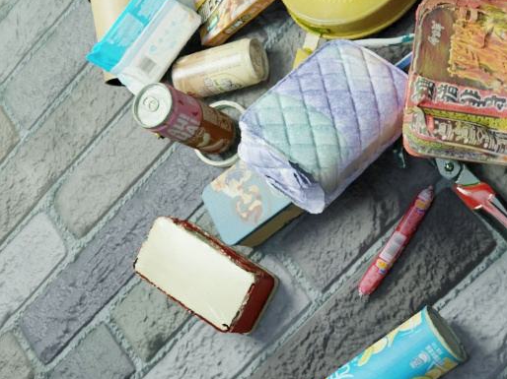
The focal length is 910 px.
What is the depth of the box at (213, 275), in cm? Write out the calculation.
Edges: (143, 241), (260, 315)
True span ≈ 16.9 cm
Apparent span = √((260 − 143)² + (315 − 241)²) = 138 px
Depth = focal length × true span / apparent span = 910 × 16.9 / 138 = 111.4 cm
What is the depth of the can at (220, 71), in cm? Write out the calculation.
Edges: (173, 83), (267, 56)
True span ≈ 12.6 cm
Apparent span = √((267 − 173)² + (83 − 56)²) = 98 px
Depth = focal length × true span / apparent span = 910 × 12.6 / 98 = 117.0 cm
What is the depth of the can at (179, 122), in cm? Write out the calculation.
Edges: (135, 95), (233, 144)
True span ≈ 13.2 cm
Apparent span = √((233 − 135)² + (144 − 95)²) = 110 px
Depth = focal length × true span / apparent span = 910 × 13.2 / 110 = 109.2 cm
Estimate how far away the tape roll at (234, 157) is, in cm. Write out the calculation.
Edges: (222, 99), (215, 167)
True span ≈ 8.7 cm
Apparent span = √((222 − 215)² + (167 − 99)²) = 68 px
Depth = focal length × true span / apparent span = 910 × 8.7 / 68 = 116.4 cm
